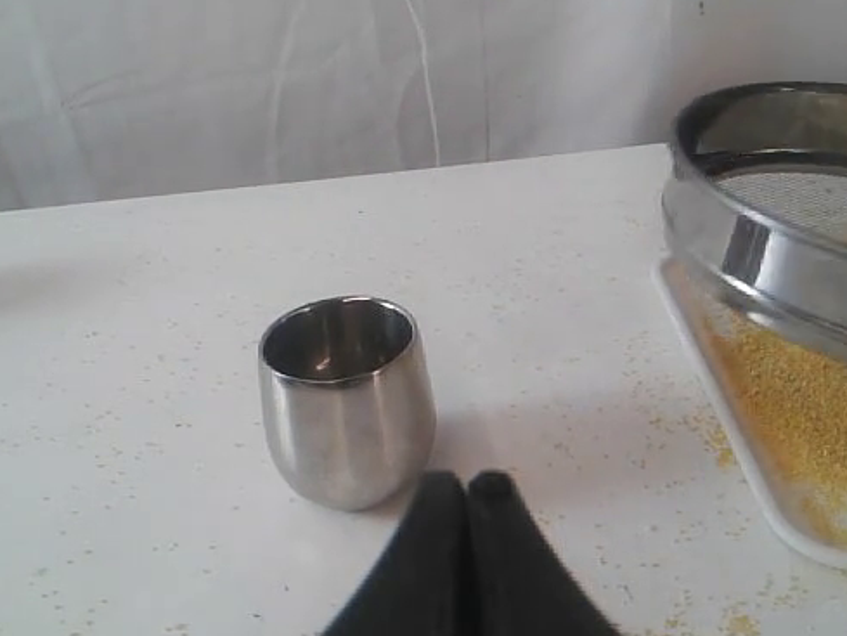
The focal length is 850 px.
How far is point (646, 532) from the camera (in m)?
0.35
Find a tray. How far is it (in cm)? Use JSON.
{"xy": [802, 527], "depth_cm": 35.2}
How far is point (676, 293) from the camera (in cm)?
52.1
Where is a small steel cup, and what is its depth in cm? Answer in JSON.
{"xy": [343, 397], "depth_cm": 33.2}
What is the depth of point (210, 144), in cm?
78.9
